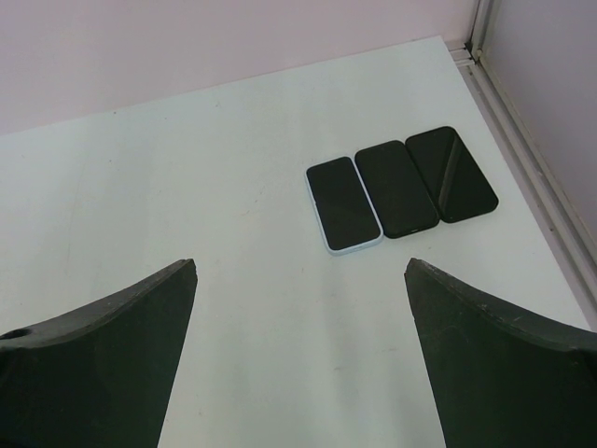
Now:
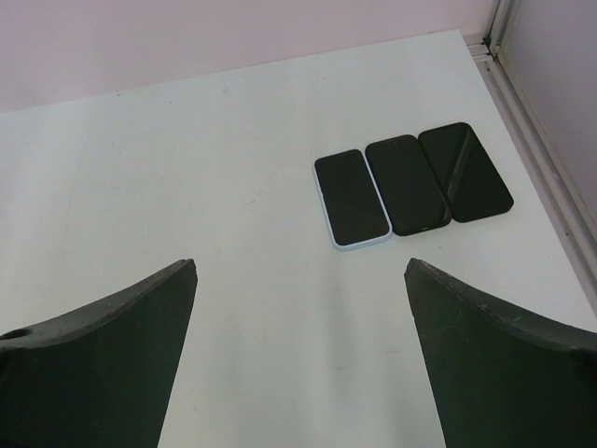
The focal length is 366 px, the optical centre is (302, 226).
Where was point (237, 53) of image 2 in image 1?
[228, 68]
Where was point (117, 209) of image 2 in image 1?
[117, 224]
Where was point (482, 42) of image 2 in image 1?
[464, 47]
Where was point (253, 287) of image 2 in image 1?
[251, 294]
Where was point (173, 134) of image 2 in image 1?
[168, 149]
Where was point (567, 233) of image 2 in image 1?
[552, 229]
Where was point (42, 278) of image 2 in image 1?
[47, 294]
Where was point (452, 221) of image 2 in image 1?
[441, 222]
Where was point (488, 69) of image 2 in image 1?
[470, 73]
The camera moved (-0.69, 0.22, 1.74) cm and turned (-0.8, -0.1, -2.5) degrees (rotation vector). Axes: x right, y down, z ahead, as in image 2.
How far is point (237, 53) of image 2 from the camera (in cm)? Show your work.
Match in image 1: (228, 68)
Lens distortion: small
Without the rotation = (228, 68) rotated by (0.8, 0.1, 2.5) degrees = (235, 59)
Disparity in y = 59 - 53 = 6 px, too small to triangulate
Estimated depth ~ 64.0 cm
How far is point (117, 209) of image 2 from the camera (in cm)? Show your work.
Match in image 1: (117, 224)
Lens distortion: small
Without the rotation = (117, 224) rotated by (0.8, 0.1, 2.5) degrees = (118, 211)
Disparity in y = 211 - 209 = 2 px, too small to triangulate
Estimated depth ~ 54.7 cm
